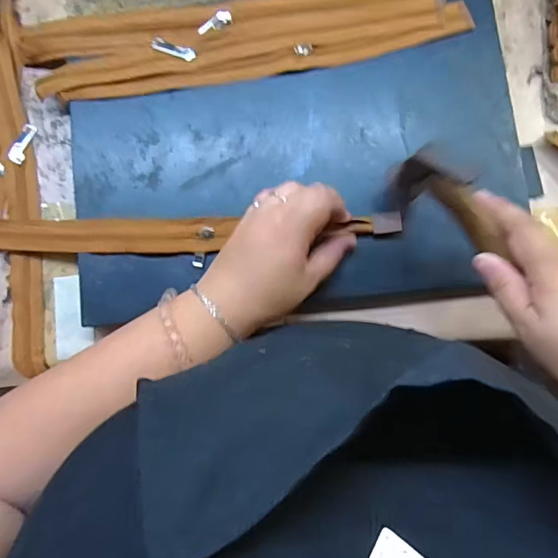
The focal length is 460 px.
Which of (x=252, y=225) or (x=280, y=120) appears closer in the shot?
(x=252, y=225)

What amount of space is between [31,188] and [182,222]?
0.533 ft

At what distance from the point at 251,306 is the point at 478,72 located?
0.301 metres

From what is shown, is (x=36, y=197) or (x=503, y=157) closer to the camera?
(x=503, y=157)

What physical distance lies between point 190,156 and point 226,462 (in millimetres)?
298

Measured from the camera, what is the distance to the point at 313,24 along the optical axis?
411mm

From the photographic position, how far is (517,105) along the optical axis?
423 millimetres

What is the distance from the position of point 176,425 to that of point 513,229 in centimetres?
25.0

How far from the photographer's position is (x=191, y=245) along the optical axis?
40.5cm

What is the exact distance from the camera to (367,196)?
1.303ft

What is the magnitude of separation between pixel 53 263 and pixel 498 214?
392mm

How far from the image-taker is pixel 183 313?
1.097 feet

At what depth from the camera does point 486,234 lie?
322mm

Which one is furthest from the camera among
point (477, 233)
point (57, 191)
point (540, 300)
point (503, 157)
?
point (57, 191)

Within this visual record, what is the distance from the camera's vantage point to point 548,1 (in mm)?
424

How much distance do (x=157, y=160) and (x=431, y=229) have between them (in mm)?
256

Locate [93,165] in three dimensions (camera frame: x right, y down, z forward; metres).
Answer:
(-0.171, -0.106, 0.421)

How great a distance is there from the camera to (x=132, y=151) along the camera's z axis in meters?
0.419

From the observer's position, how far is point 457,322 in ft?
1.354

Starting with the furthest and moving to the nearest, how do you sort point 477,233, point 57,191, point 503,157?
1. point 57,191
2. point 503,157
3. point 477,233

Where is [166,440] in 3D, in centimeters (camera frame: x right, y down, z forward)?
(-5.0, 7.1, 20.5)

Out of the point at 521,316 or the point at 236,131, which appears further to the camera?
the point at 236,131

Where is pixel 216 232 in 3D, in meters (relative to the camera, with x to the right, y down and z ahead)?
(-0.055, -0.042, 0.406)
